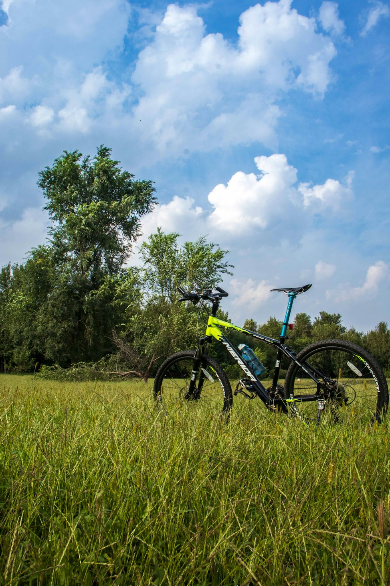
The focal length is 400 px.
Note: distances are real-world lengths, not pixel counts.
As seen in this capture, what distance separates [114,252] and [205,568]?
2863 centimetres

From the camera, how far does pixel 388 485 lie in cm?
238

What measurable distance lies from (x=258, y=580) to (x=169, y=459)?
37.6 inches

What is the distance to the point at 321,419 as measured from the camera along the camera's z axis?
13.0ft

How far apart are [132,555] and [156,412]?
207cm

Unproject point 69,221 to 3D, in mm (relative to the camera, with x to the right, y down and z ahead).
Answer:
(-8506, -4837, 27108)

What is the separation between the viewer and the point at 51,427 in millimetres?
3005

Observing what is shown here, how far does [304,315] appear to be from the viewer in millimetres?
41155

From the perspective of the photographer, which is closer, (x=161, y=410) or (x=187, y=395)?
(x=161, y=410)

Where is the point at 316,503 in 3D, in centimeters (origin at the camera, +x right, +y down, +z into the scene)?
(58, 100, 190)

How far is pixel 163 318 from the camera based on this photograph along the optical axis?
21.1m

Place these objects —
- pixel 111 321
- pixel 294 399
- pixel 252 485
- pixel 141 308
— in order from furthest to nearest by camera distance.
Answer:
pixel 111 321 → pixel 141 308 → pixel 294 399 → pixel 252 485

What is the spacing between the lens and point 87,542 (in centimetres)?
159

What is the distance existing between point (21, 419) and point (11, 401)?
784mm

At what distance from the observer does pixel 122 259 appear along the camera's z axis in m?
30.0

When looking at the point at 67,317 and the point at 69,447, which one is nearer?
the point at 69,447

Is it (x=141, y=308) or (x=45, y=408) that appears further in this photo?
(x=141, y=308)

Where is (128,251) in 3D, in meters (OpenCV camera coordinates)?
(-5.18, -3.21, 30.81)

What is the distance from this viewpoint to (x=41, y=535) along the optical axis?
1764 millimetres

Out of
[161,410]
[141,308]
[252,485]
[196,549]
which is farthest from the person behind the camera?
[141,308]

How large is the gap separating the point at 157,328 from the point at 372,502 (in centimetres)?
1961

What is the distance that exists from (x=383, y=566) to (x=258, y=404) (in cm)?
361

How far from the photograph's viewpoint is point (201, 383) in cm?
486
